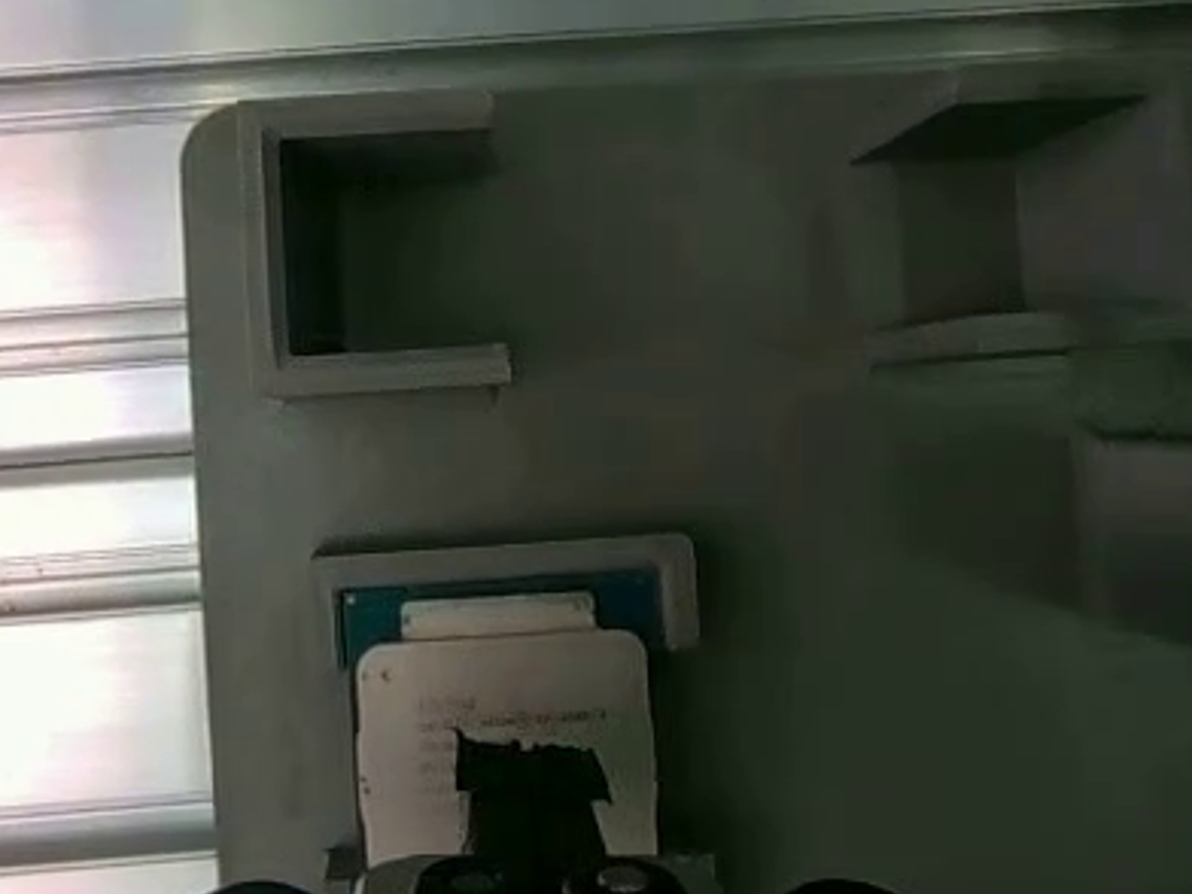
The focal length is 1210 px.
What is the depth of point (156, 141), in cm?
19.7
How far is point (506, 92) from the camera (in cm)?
19.4
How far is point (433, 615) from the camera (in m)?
0.177
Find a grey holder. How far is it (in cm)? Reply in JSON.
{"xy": [1026, 196], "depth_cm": 19.1}
